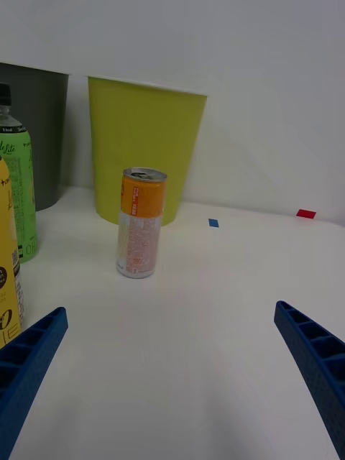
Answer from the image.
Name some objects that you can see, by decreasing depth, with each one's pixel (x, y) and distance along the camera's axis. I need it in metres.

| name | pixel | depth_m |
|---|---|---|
| dark gray bin | [39, 96] | 0.417 |
| yellow-green bin | [132, 125] | 0.417 |
| orange and silver can | [143, 190] | 0.311 |
| green plastic bottle | [15, 140] | 0.279 |

